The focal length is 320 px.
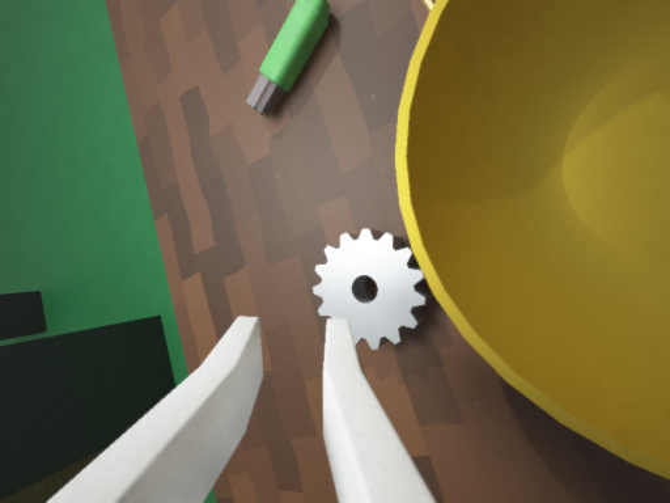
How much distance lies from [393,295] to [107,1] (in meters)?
0.28

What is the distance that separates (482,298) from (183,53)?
20.8cm

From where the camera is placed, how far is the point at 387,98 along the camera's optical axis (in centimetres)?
13.3

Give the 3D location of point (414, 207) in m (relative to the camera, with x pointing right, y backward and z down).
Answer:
(0.021, -0.087, -0.012)

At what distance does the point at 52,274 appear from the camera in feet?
5.85

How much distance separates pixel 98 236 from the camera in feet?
5.17

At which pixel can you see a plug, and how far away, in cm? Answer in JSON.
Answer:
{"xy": [289, 54], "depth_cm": 14.2}

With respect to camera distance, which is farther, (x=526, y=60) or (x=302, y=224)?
(x=302, y=224)

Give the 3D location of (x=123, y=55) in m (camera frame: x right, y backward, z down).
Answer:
(-0.142, -0.216, -0.131)

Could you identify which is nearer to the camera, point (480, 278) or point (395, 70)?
point (480, 278)

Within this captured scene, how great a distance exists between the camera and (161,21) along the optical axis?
198mm

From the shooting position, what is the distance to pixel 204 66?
181 mm

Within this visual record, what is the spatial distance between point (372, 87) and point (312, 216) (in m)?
0.06

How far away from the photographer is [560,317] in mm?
92

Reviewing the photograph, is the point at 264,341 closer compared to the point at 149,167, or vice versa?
the point at 264,341

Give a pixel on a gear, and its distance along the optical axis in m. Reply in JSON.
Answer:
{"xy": [390, 280], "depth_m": 0.118}

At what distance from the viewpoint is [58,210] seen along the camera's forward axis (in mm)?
1753

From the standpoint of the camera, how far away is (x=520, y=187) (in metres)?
0.11

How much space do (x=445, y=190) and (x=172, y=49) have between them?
0.634ft
